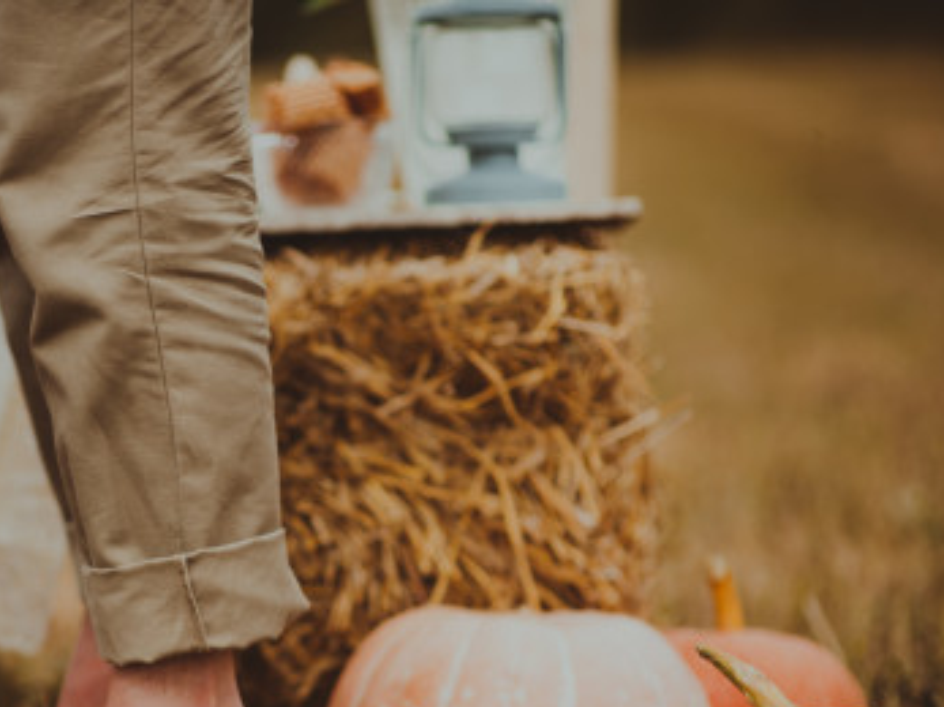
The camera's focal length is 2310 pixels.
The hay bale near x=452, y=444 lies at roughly 2.2 metres from the camera.
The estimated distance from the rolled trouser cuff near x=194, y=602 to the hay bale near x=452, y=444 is 0.6 metres.
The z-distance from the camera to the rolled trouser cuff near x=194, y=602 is 1.7 metres.
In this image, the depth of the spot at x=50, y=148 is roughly 1.7 metres.
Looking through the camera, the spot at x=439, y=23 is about 2.3 metres away.
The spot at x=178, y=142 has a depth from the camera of 1.7 metres.
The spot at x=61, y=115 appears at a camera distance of 1.7 metres.
